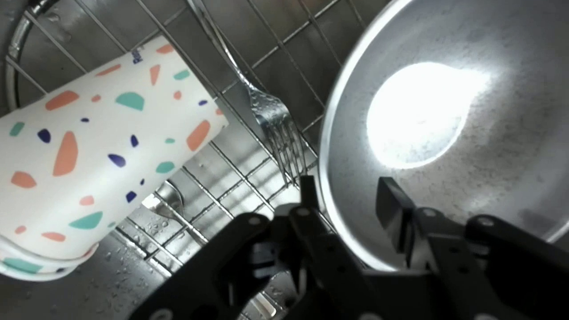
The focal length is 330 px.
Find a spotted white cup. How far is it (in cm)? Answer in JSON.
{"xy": [116, 142], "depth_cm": 14.7}
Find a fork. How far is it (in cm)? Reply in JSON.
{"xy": [272, 111], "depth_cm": 23.0}
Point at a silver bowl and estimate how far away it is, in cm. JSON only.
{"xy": [498, 151], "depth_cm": 23.6}
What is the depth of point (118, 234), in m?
0.243
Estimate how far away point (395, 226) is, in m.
0.144
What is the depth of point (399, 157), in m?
0.247
